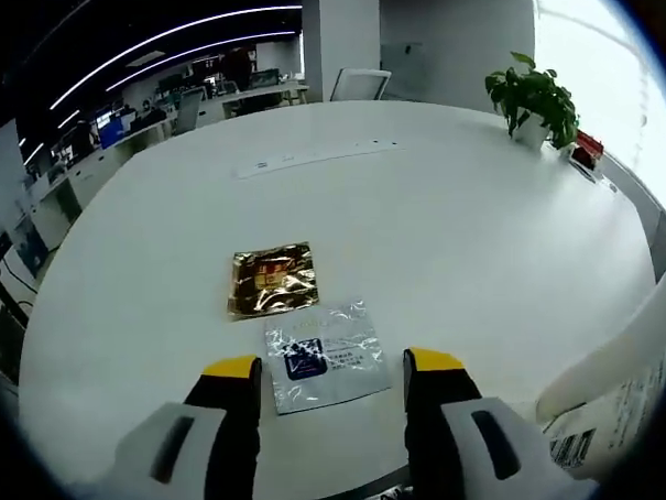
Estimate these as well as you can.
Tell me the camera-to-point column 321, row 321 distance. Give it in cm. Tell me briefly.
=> About 14.1 centimeters.
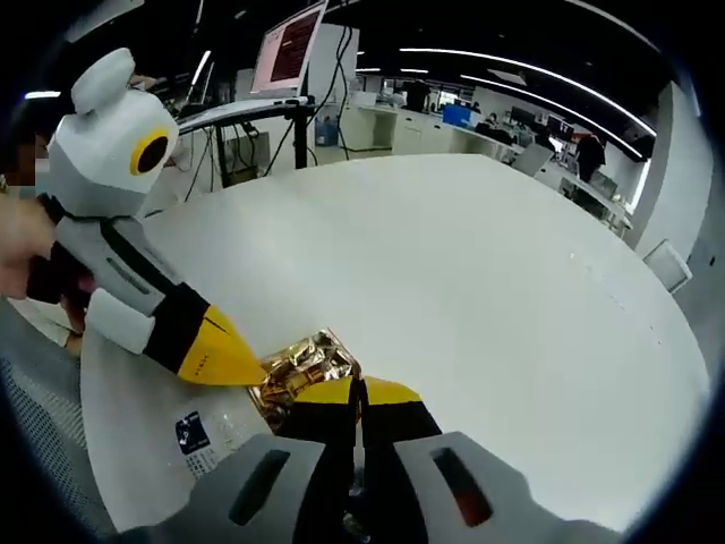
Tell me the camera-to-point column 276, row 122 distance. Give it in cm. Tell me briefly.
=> About 148.5 centimeters.
